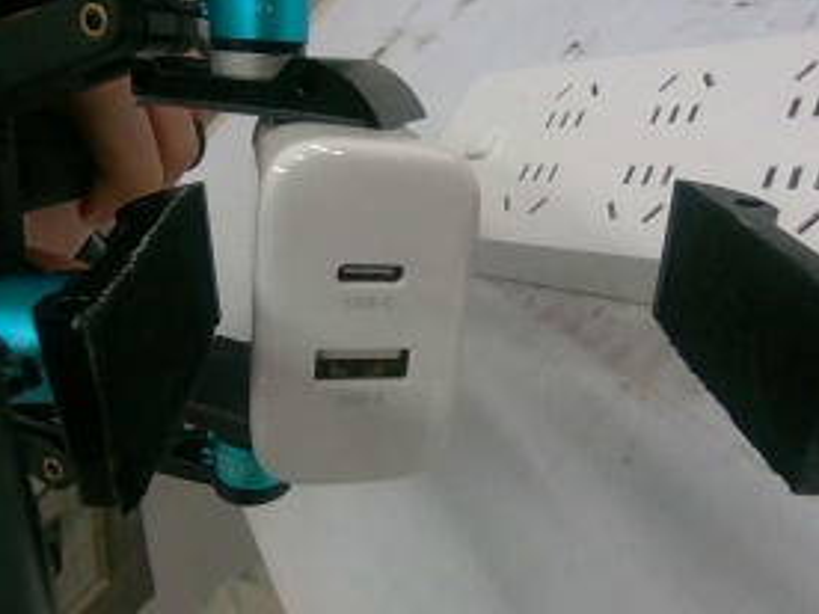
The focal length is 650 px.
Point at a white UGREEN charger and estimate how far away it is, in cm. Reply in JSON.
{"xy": [366, 235], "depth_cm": 7.1}
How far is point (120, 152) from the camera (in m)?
0.16
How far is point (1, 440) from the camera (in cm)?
6.4
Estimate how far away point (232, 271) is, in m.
0.40
